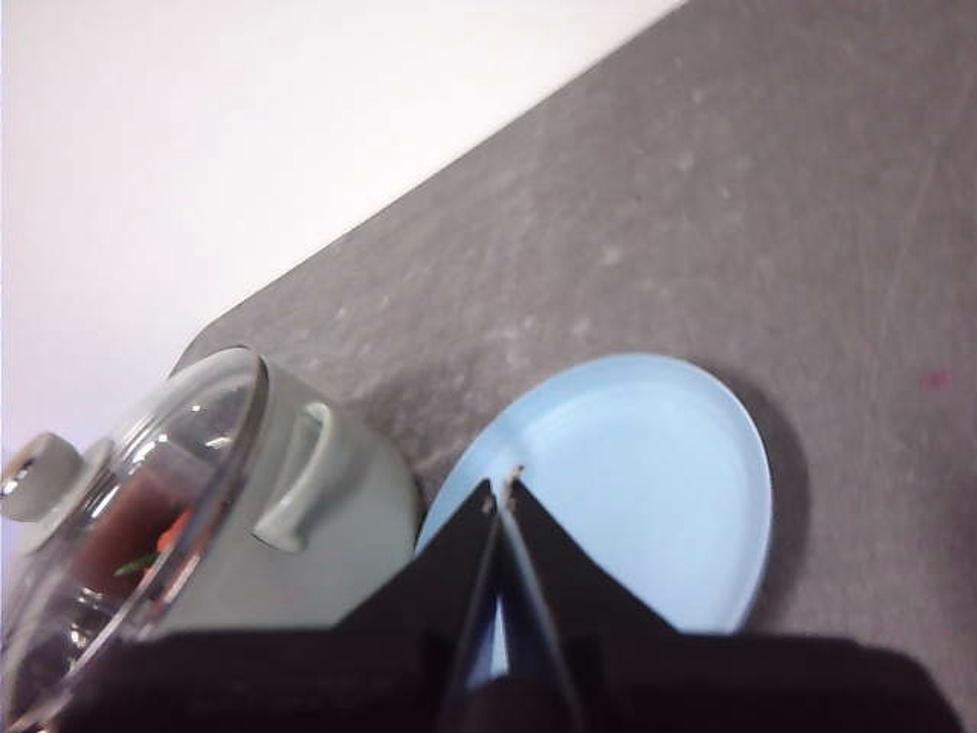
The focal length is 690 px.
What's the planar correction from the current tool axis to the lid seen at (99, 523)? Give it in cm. Left by 24.6 cm and down by 17.3 cm
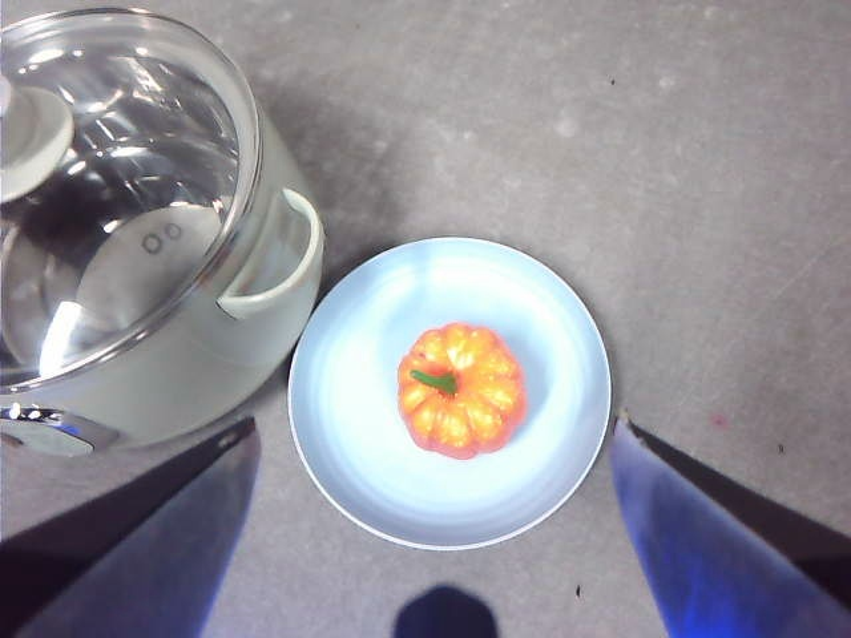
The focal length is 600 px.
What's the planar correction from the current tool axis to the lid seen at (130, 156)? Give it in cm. Left by 21.2 cm and up by 2.5 cm
